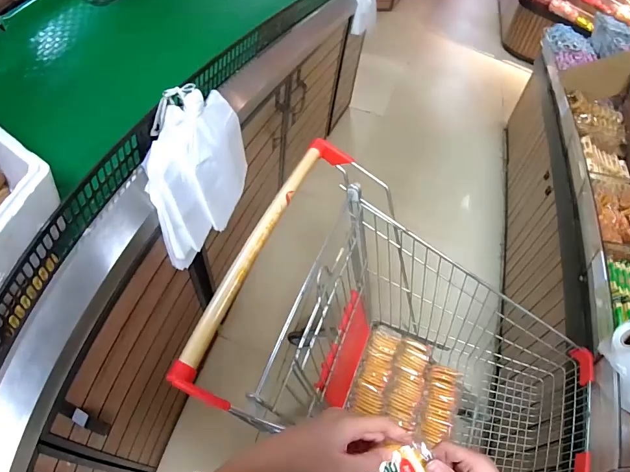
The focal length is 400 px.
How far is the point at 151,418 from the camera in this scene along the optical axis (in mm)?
991

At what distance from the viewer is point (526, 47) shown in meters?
3.291

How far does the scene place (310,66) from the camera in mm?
1385

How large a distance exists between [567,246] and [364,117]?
1.595 meters

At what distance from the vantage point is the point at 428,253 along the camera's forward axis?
2.706ft

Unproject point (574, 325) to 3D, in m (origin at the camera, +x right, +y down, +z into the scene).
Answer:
(0.692, 0.253, 0.897)

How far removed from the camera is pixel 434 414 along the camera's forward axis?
2.869 ft

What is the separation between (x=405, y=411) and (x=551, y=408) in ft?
1.339

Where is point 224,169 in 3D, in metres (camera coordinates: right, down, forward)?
(-0.220, -0.156, 0.934)

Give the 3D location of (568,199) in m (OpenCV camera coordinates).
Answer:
(0.897, -0.129, 1.213)

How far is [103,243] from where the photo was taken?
66.2cm

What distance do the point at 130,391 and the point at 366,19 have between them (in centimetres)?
182.0

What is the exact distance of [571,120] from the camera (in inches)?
50.44

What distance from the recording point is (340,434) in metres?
0.291

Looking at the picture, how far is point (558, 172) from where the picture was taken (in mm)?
1338
